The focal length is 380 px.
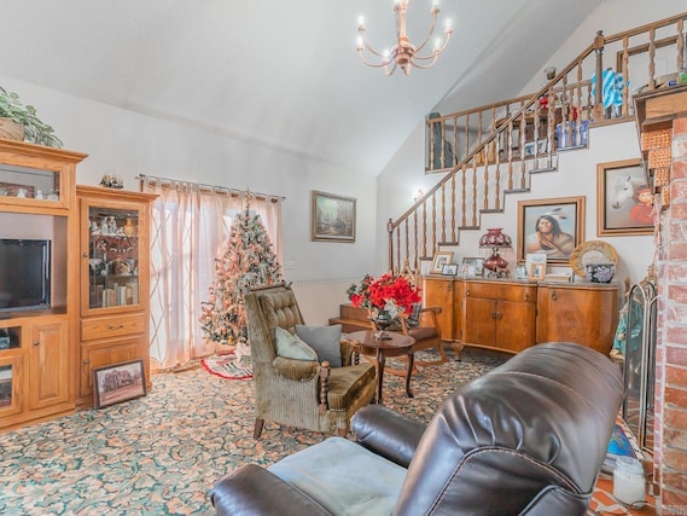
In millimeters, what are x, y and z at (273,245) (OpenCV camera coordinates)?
(-965, -167, 5248)

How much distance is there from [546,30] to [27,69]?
6.79 metres

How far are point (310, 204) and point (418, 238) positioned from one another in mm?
1715

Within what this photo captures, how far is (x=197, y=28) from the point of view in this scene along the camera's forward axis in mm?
3534

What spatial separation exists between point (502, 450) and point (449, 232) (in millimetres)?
5031

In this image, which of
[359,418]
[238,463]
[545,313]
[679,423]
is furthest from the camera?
[545,313]

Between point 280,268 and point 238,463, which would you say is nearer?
point 238,463

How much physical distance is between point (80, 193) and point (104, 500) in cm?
230

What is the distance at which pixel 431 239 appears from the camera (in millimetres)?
5699

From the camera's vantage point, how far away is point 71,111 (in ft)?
11.5

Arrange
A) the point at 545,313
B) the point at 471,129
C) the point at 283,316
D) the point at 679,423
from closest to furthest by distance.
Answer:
1. the point at 679,423
2. the point at 283,316
3. the point at 545,313
4. the point at 471,129

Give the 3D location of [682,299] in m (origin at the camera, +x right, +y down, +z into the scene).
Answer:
(1.05, 0.13, 1.22)

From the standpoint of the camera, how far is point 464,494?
0.67 metres

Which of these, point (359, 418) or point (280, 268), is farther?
point (280, 268)

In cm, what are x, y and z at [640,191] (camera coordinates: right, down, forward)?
(300, -67, 399)

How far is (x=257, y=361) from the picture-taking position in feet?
8.80

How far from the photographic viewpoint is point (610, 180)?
4179mm

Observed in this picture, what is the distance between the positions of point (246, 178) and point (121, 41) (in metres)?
2.00

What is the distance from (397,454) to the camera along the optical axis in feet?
5.02

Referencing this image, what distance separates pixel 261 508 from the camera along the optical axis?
102cm

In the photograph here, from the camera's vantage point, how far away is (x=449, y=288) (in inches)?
190

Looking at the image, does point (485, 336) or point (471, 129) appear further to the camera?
point (471, 129)

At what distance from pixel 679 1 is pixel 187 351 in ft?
26.3
